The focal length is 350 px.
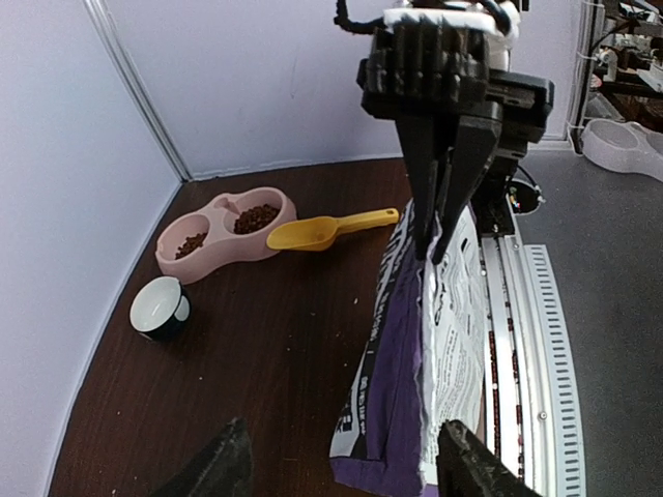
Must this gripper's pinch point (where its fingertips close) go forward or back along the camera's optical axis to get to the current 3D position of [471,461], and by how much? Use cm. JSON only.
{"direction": "back", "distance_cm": 2.2}

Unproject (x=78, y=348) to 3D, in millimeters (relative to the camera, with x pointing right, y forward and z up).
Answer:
(-534, 555, -181)

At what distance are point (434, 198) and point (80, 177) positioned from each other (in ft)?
2.410

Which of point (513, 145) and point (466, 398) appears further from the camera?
point (466, 398)

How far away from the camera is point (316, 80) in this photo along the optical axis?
2.236ft

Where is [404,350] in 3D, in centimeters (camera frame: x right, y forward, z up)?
(3.0, 16.1, -4.4)

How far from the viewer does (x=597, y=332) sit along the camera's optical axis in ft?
1.314

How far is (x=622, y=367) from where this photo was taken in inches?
14.10

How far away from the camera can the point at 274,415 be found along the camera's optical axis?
1.435ft

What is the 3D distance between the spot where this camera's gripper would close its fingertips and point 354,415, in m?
0.095

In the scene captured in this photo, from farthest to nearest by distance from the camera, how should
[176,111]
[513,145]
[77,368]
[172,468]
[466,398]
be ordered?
[176,111] → [77,368] → [172,468] → [466,398] → [513,145]

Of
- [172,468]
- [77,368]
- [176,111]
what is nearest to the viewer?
[172,468]

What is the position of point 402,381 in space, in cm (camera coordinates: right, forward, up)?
(2.8, 14.9, -5.5)

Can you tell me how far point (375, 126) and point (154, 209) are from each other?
588 millimetres

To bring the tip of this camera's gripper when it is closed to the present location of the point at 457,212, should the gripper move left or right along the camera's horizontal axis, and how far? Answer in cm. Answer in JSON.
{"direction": "right", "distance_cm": 5.7}

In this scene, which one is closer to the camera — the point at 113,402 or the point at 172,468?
the point at 172,468

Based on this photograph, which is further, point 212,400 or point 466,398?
point 212,400

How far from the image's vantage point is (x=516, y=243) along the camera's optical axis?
20.82 inches

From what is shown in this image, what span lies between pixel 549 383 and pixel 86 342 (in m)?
0.823

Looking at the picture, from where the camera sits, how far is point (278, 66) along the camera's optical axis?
66.4cm

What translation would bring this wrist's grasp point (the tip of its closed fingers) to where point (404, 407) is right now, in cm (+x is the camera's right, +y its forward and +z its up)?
(2.6, 4.4, -0.9)

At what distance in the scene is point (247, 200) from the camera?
0.683 m

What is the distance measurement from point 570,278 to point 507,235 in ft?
0.428

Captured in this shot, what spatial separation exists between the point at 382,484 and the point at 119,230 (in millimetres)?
786

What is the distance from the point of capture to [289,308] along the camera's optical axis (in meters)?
0.547

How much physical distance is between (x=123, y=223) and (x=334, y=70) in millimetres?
584

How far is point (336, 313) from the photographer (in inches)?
20.61
